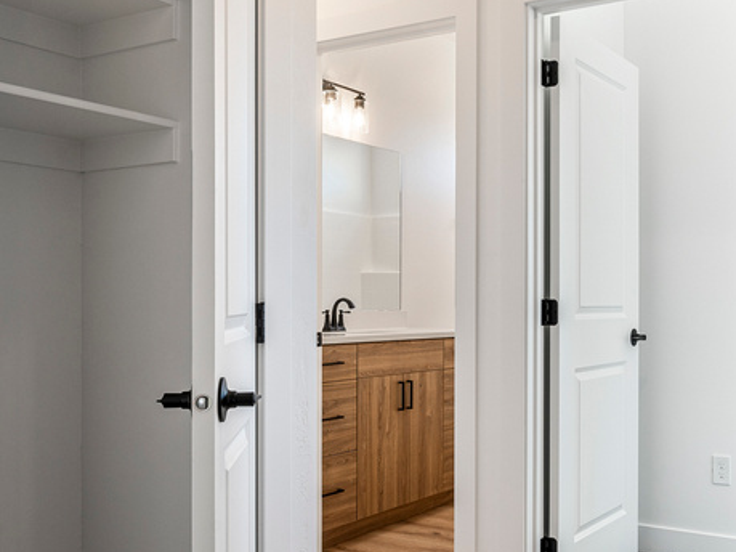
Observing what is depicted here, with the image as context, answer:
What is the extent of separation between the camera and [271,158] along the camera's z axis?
2.03m

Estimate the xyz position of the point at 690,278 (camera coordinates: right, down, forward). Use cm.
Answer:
(138, 1, 364)

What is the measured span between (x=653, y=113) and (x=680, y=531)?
180 cm

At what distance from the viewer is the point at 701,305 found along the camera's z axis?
142 inches

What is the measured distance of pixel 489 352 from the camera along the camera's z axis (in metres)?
2.92

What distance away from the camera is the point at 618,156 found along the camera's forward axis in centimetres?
334

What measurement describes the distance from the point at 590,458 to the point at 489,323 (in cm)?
67

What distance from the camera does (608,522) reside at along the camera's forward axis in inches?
129

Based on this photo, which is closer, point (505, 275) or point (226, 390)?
point (226, 390)

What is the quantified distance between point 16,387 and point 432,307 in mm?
2989

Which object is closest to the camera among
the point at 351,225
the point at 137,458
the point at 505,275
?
the point at 137,458

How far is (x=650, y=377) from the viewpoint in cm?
374

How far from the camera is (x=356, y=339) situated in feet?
12.8

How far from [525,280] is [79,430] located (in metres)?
1.37

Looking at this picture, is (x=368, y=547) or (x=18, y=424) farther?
(x=368, y=547)

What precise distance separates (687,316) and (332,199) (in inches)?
75.3

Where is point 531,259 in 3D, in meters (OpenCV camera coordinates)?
(0.54, -0.05, 2.86)

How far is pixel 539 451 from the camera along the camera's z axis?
289 cm

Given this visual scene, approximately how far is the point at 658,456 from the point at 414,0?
2116 millimetres

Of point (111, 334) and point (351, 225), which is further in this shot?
point (351, 225)

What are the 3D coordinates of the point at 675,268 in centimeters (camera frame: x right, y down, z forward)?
(133, -3, 369)

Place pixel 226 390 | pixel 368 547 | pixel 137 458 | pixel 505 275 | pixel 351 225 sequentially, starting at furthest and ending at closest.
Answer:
pixel 351 225, pixel 368 547, pixel 505 275, pixel 137 458, pixel 226 390

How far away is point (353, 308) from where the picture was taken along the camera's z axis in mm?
4707
